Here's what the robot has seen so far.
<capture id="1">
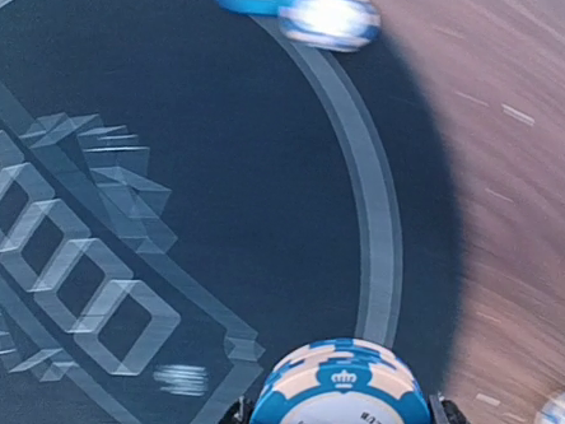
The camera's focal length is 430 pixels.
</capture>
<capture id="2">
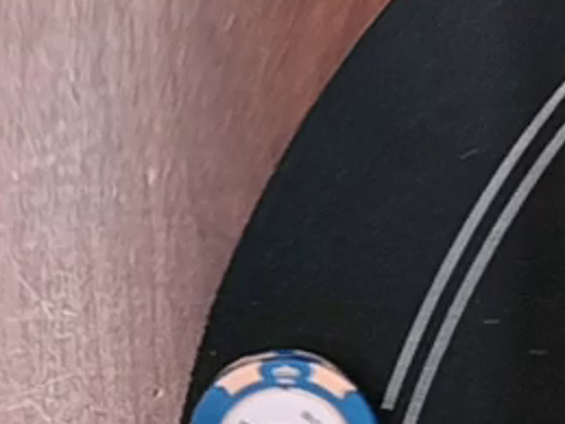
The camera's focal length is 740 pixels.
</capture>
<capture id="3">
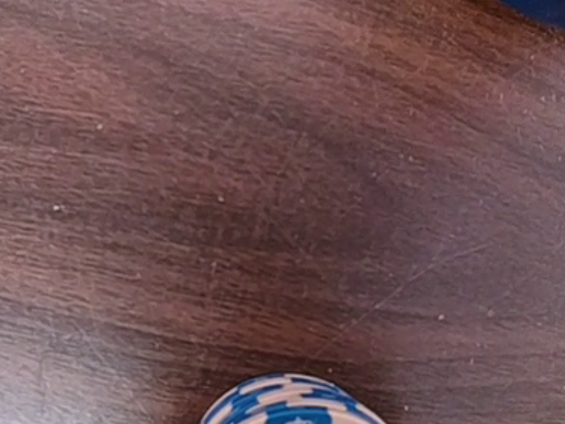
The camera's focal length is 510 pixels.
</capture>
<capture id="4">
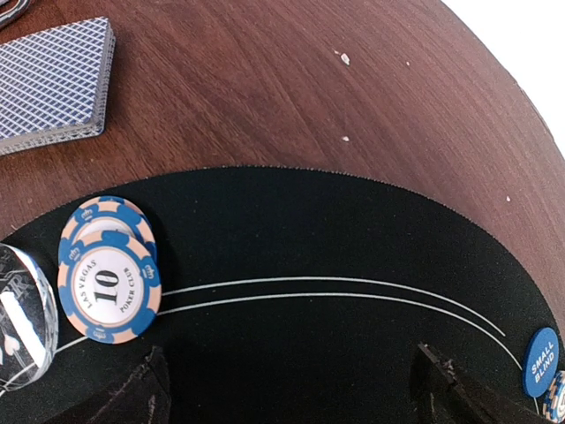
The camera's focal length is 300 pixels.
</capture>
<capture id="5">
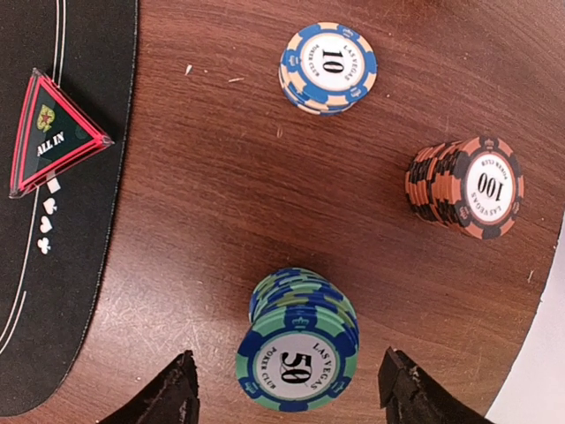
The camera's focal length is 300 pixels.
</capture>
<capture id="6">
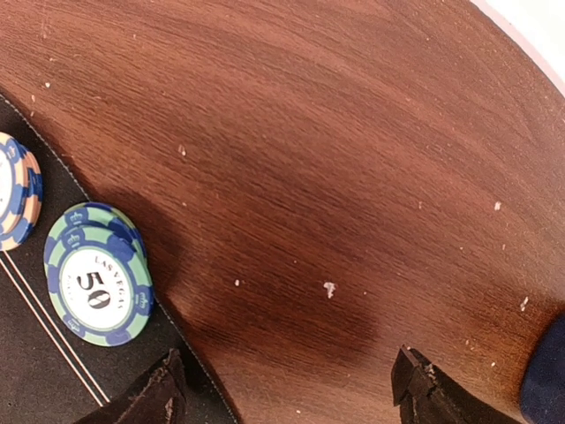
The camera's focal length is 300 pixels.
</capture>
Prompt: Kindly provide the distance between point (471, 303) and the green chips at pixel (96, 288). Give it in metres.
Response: 0.147

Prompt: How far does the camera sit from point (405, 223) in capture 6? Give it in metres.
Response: 0.106

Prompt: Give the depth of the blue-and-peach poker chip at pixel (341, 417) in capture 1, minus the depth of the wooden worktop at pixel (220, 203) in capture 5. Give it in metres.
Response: -0.050

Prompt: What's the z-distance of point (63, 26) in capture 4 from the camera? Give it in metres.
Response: 0.100

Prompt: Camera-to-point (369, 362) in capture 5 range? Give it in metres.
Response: 0.140

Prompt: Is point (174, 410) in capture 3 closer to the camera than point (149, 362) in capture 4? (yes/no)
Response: No.

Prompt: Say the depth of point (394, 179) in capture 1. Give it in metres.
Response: 0.228

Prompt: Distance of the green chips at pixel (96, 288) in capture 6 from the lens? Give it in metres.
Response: 0.080

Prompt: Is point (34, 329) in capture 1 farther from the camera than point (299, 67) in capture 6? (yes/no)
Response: Yes.

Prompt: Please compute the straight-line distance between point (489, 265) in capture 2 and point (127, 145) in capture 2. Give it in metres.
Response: 0.088

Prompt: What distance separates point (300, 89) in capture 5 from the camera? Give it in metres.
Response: 0.115

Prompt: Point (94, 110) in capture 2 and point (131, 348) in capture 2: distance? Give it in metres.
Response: 0.055

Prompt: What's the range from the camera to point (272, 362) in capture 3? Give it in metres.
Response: 0.102

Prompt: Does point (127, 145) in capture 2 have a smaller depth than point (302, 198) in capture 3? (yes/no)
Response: No.

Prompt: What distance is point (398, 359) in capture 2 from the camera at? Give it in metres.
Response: 0.167

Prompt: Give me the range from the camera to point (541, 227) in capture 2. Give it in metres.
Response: 0.168

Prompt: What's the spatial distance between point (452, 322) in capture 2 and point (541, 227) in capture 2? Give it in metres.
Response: 0.031

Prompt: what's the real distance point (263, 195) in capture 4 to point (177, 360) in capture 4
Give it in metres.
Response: 0.072

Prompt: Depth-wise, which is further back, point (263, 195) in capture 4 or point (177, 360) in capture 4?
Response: point (263, 195) in capture 4

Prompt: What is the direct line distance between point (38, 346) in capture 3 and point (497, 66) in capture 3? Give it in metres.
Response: 0.119

